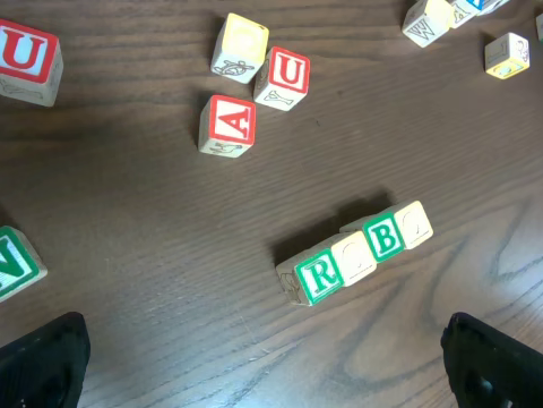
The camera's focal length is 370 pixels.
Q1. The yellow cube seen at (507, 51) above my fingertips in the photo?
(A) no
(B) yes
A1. B

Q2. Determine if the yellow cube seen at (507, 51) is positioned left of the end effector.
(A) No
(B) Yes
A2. A

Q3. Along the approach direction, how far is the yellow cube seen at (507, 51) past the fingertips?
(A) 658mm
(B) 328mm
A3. B

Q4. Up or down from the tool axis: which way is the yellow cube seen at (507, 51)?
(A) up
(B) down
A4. A

